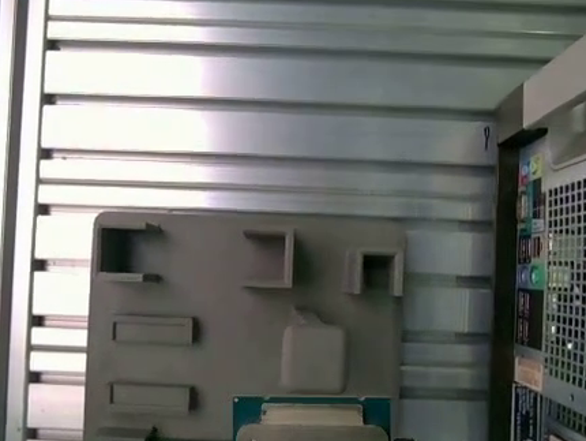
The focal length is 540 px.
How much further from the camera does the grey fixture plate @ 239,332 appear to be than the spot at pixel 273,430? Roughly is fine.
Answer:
23 cm.
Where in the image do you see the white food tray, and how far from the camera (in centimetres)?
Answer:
This photo doesn't show any white food tray.
